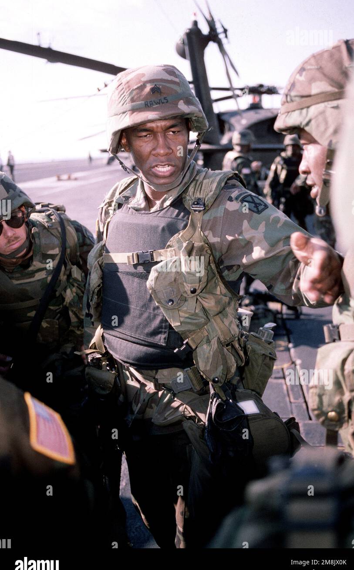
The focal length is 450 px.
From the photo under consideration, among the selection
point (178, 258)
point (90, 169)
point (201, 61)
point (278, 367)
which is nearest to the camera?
point (178, 258)

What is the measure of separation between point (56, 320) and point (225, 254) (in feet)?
4.85

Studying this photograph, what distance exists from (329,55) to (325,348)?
83 cm

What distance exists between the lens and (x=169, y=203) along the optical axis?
1957 millimetres

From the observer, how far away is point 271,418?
5.64ft

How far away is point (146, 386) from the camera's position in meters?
2.10

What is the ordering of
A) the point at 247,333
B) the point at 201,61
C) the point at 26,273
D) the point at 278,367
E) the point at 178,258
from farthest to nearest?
the point at 201,61 → the point at 278,367 → the point at 26,273 → the point at 247,333 → the point at 178,258

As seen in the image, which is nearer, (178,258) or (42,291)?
(178,258)

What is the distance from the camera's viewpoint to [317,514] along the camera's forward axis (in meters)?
1.25

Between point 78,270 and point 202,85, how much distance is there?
16.0ft

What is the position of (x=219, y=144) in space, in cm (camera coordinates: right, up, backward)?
(76, 251, -811)

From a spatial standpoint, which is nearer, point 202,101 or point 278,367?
point 278,367

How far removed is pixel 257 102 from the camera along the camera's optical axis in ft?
57.5

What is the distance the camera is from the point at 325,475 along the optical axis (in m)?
1.26

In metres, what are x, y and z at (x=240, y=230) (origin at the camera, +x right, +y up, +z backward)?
(0.24, 0.21, -1.73)

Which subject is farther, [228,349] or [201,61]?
[201,61]

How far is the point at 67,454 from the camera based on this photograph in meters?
1.28

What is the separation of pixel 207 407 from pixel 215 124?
665 cm

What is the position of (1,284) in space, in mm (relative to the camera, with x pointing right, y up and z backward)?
(-1043, 4, -2714)

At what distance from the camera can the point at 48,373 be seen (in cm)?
274

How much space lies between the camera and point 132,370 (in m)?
2.15

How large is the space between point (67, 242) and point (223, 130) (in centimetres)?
1490

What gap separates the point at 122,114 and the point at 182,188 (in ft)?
1.47
